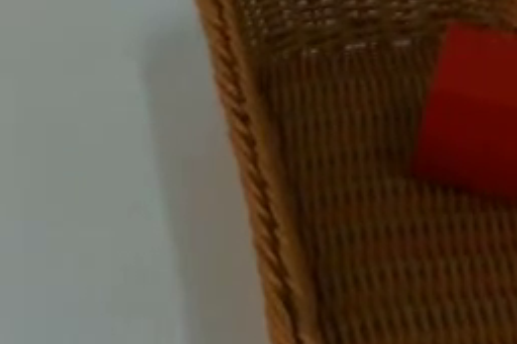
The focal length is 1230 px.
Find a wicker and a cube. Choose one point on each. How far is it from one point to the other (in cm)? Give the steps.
Wicker: pixel (451, 326), depth ≈ 49.9 cm
Cube: pixel (491, 94), depth ≈ 50.6 cm
Offset in the image plane ≈ 9.6 cm
Depth offset = 50.6 - 49.9 = 0.7 cm
Total distance = √(offset in the image plane² + depth offset²) = √(9.6² + 0.7²) = 9.6 cm
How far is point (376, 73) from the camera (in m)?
0.605
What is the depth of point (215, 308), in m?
0.523
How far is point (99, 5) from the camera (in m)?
0.663
